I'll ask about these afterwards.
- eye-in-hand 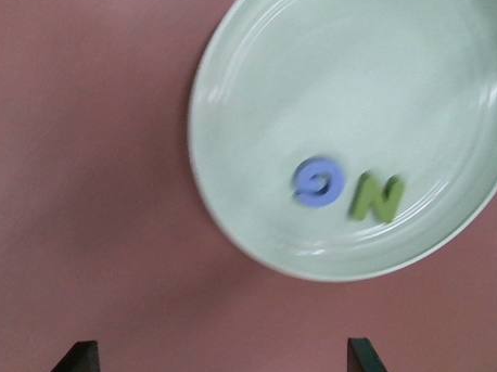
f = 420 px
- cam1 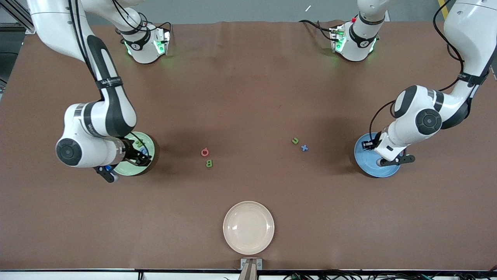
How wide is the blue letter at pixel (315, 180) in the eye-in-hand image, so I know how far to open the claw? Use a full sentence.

The span of the blue letter at pixel (315, 180) in the eye-in-hand image from edge to edge is 32 millimetres.

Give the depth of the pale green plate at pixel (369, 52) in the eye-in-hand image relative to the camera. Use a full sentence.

The distance from the camera to the pale green plate at pixel (369, 52) in the eye-in-hand image is 239 millimetres.

